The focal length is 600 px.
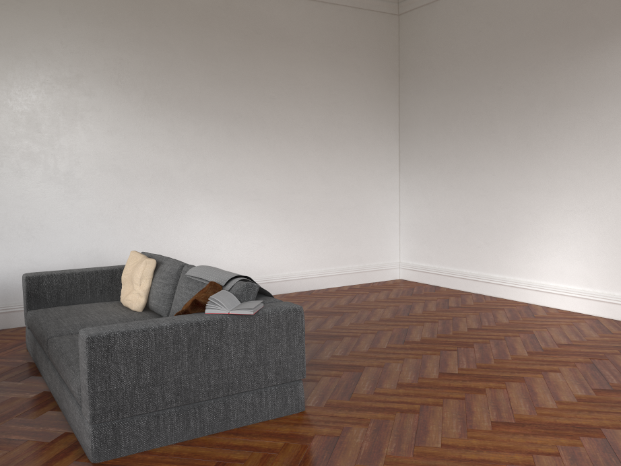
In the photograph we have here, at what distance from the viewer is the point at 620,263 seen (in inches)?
225

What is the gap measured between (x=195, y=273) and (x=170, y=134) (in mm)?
2959

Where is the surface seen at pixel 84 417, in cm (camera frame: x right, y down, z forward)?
(-116, 95, 306)

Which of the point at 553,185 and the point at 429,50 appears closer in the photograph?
the point at 553,185

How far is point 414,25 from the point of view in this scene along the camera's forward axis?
7.98m

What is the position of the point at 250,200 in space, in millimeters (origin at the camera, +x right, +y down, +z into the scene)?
(-719, -393, 7220)

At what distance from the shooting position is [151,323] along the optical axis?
3104 millimetres

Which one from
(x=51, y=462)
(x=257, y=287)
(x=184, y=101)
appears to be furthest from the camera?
(x=184, y=101)

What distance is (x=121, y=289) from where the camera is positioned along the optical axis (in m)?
5.09

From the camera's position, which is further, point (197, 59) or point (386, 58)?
point (386, 58)

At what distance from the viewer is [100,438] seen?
9.67 ft

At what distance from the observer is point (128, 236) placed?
6.48 metres

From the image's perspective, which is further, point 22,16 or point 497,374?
point 22,16

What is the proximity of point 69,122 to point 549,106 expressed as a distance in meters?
4.97

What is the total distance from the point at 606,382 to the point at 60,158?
528 centimetres

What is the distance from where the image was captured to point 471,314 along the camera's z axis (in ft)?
20.1

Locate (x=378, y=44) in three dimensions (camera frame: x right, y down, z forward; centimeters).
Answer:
(92, -254, 808)

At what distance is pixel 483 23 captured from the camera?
6985 mm

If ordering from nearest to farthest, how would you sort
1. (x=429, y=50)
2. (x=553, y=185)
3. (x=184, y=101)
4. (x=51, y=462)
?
(x=51, y=462), (x=553, y=185), (x=184, y=101), (x=429, y=50)

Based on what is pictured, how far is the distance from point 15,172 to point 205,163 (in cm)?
197

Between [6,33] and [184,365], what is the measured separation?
431 centimetres

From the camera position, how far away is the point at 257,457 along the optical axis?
9.75 feet

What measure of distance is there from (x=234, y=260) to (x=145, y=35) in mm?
2684
